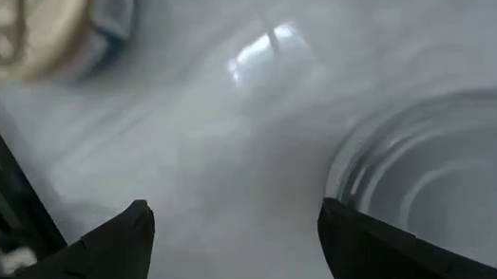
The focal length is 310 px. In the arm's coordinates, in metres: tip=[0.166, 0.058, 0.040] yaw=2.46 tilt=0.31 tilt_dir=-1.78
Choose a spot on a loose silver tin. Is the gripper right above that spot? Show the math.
Loose silver tin: pixel (433, 179)
Where the gripper would land: (240, 196)
Gap right in the image ≈ 0.082 m
Gap up in the image ≈ 0.010 m
Image right, in the arm's axes = (cos(yaw), sin(yaw)) = (cos(2.46), sin(2.46)) = (-0.777, 0.630)
Image up, in the arm's axes = (-sin(yaw), cos(yaw)) = (-0.630, -0.777)
Move = gap right · image right + gap up · image up = 0.082 · (-0.777, 0.630) + 0.010 · (-0.630, -0.777) = (-0.070, 0.044) m
Goal = tip + move = (0.166, 0.058) + (-0.070, 0.044) = (0.096, 0.102) m
Distance to move = √((-0.070)² + 0.044²) = 0.083 m
Lined up (within 0.02 m)? 0.083 ≥ 0.02, so no
